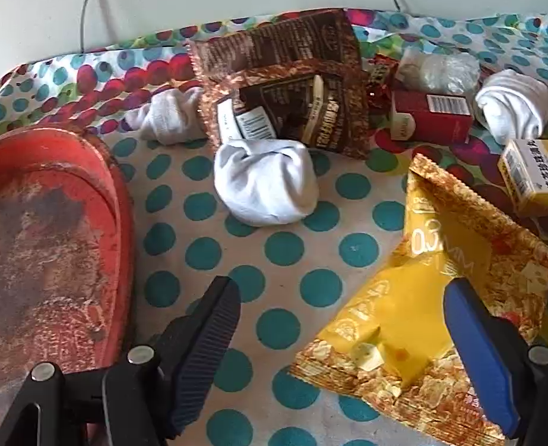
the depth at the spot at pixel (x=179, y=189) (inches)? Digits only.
10.4

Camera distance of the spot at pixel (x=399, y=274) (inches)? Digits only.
6.4

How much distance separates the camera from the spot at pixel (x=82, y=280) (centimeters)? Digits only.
22.9

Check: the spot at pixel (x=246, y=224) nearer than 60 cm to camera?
yep

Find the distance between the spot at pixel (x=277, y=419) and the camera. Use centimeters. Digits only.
16.9

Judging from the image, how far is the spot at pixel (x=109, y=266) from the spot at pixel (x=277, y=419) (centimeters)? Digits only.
14.7

